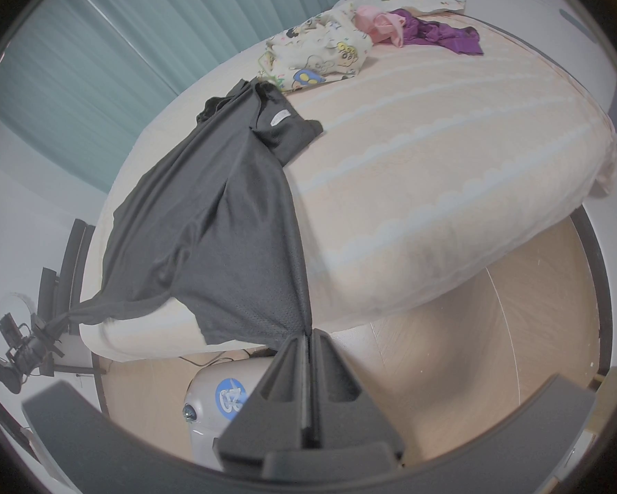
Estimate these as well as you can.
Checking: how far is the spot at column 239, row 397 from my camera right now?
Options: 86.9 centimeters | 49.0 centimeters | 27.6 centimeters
27.6 centimeters
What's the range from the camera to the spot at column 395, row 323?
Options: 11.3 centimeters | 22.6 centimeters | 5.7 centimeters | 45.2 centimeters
45.2 centimeters
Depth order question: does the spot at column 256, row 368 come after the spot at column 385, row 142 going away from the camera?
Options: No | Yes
Yes
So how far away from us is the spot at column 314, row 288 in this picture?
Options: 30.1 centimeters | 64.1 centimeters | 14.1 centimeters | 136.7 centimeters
14.1 centimeters
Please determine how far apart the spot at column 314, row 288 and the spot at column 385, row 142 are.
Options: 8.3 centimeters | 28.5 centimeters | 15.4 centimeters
15.4 centimeters
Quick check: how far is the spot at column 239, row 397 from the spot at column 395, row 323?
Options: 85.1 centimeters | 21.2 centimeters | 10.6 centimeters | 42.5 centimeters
42.5 centimeters
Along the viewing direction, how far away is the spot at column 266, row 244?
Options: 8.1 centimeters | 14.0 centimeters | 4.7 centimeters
14.0 centimeters
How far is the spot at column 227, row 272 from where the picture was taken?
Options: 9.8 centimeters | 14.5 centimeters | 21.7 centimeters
14.5 centimeters
